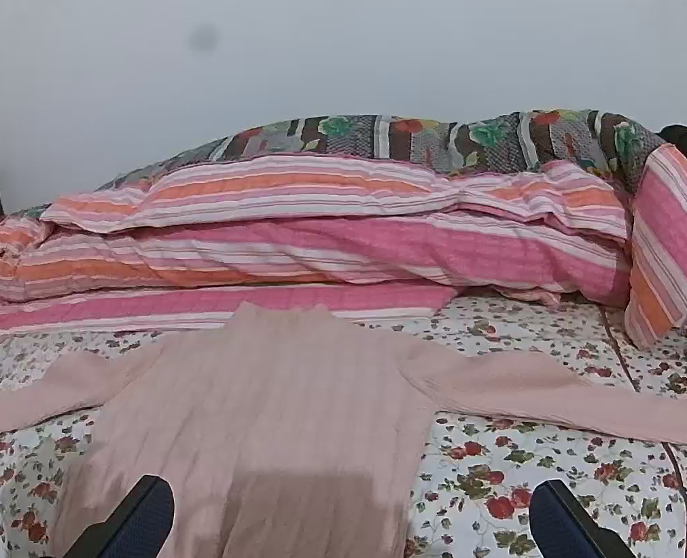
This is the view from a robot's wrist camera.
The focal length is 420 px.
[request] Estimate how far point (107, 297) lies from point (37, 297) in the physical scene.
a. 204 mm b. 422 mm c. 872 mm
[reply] a.
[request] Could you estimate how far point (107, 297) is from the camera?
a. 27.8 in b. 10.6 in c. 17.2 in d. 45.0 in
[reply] a.
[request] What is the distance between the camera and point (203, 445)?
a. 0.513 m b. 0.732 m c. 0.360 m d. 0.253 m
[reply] c.
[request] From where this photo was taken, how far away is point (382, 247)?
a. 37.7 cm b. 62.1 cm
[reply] b.
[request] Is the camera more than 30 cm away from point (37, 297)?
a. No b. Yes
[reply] b.
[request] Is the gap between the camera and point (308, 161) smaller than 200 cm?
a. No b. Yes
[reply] b.
